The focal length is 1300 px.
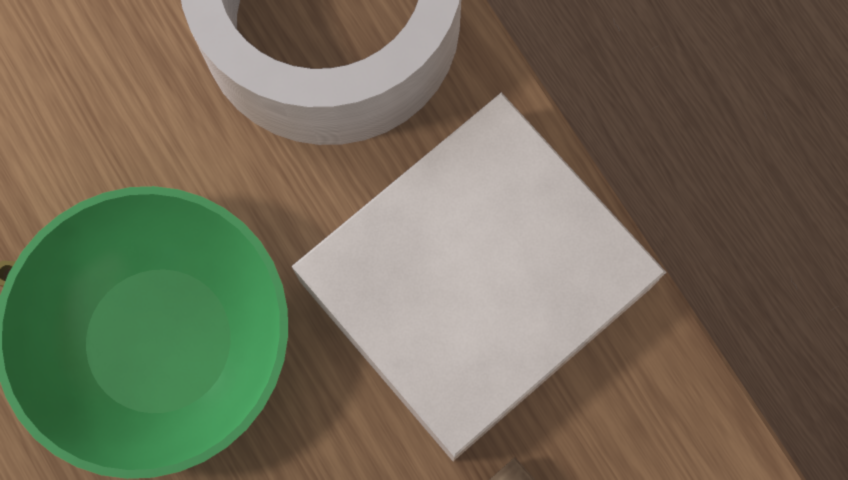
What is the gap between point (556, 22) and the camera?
1.40 metres

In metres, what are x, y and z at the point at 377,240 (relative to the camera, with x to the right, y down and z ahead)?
(-0.017, 0.000, 0.471)

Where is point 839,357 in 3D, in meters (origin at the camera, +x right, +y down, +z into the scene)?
(0.423, 0.120, 1.319)

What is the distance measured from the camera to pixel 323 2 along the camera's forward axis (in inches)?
20.72

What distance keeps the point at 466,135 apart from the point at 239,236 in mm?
91

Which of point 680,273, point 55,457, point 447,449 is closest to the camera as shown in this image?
point 447,449

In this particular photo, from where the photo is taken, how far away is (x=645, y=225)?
1349 mm

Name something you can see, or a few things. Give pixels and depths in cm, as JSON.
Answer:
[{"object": "bowl", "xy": [141, 332], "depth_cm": 49.4}]

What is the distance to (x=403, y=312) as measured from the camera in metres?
0.47

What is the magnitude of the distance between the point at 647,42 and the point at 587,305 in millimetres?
973

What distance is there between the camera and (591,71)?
1.39 meters

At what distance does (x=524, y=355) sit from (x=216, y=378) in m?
0.12

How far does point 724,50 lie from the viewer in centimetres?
139.0

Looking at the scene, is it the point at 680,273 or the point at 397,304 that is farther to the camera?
the point at 680,273

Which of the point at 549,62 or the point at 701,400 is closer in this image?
the point at 701,400

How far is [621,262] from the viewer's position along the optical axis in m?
0.47

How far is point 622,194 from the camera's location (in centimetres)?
135.6

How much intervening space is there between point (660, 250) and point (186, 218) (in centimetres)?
92.3
